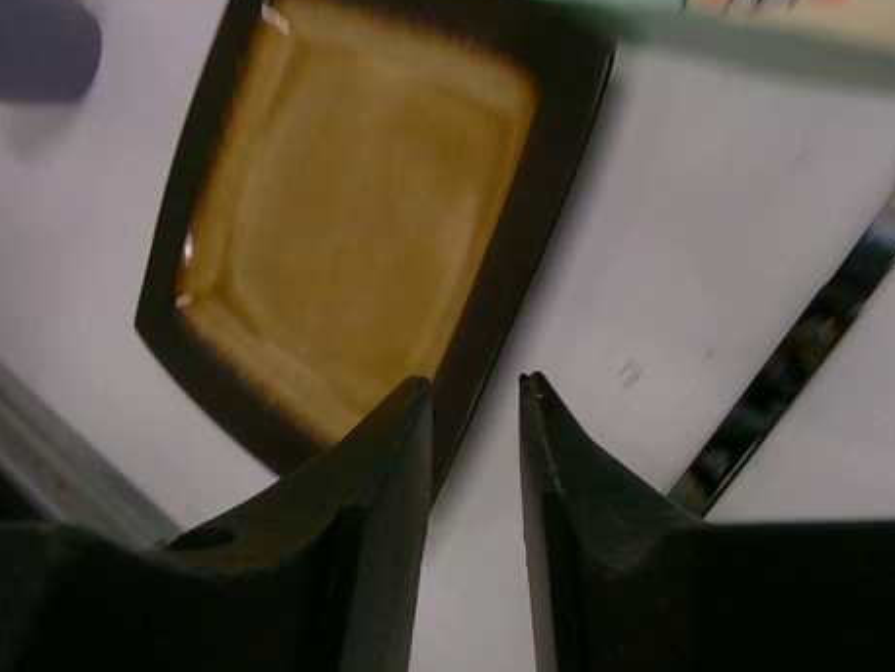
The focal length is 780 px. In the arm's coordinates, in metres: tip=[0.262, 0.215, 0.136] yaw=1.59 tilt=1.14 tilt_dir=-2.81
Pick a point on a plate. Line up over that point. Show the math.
Plate: at (387, 129)
Going straight down, the gripper lands at: (695, 401)
Error right in the image ≈ -0.115 m
Error up in the image ≈ 0.110 m
Image right, in the arm's axes = (cos(yaw), sin(yaw)) = (cos(1.59), sin(1.59)) = (-0.019, 1.000)
Image up, in the arm's axes = (-sin(yaw), cos(yaw)) = (-1.000, -0.019)
Move = error right × image right + error up × image up = -0.115 × (-0.019, 1.000) + 0.110 × (-1.000, -0.019) = (-0.108, -0.117) m
Goal = tip + move = (0.262, 0.215) + (-0.108, -0.117) = (0.154, 0.098) m
Distance to move = √((-0.108)² + (-0.117)²) = 0.159 m
Already lined up (within 0.02 m)? 0.159 ≥ 0.02, so no
